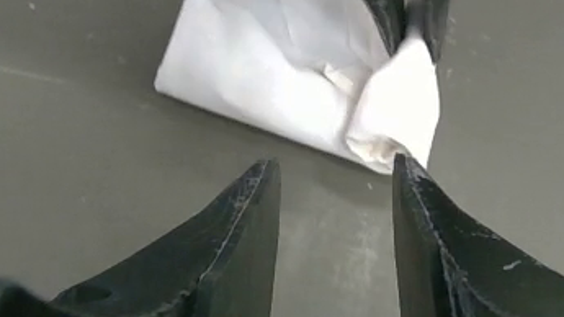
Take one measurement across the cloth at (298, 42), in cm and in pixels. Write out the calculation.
Real span ~ 11.4 cm
Endpoints: (184, 0), (439, 94)
Span in pixels = sqrt((439 - 184)**2 + (94 - 0)**2) = 272 px
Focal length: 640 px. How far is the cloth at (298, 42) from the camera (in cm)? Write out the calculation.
Distance = focal length * real span / span in pixels = 640 * 11.4 / 272 = 26.8 cm
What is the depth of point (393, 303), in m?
0.251
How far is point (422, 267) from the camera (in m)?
0.091
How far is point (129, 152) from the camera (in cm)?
25.9
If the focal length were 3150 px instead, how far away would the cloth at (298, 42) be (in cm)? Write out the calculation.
Distance = focal length * real span / span in pixels = 3150 * 11.4 / 272 = 132.0 cm
